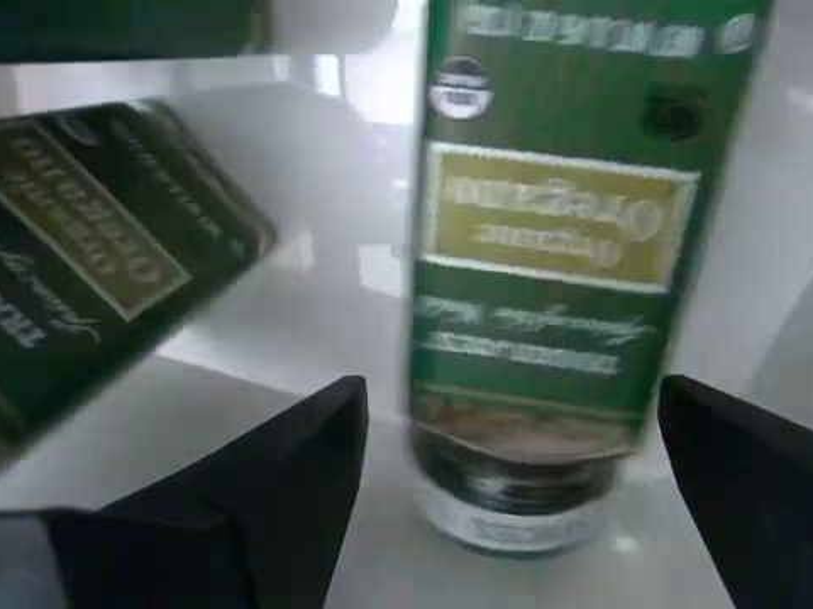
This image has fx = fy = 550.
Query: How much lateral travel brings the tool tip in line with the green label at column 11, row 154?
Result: 8.2cm left
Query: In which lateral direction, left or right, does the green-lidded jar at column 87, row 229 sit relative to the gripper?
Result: left
